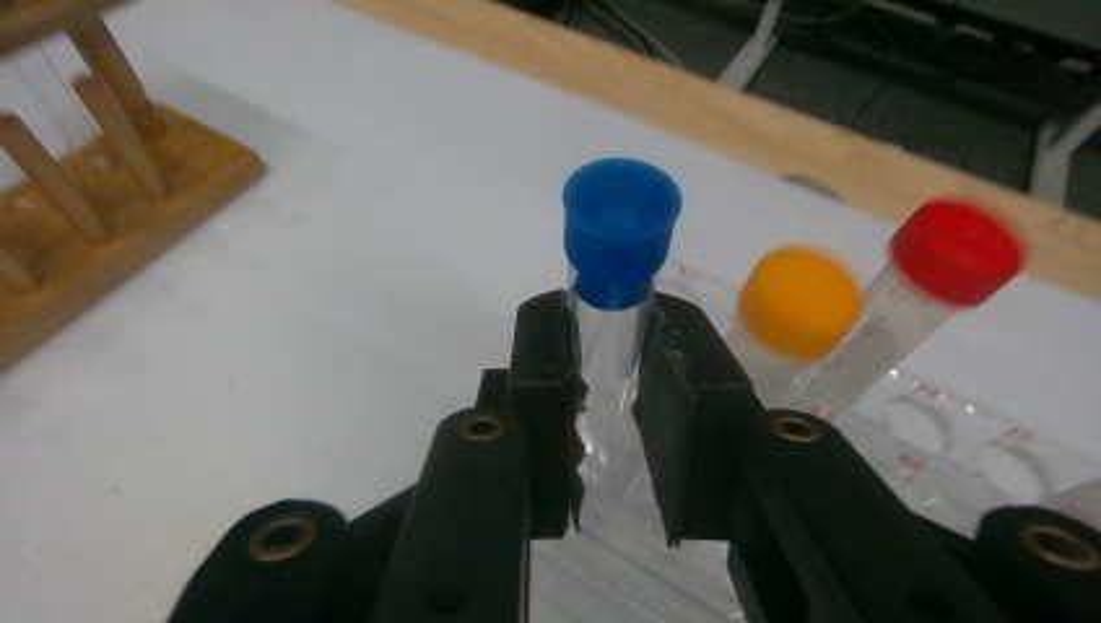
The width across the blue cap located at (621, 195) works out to 1.2 centimetres.
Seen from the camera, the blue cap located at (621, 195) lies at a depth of 6.6 centimetres.
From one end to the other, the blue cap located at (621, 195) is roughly 1.9 centimetres.
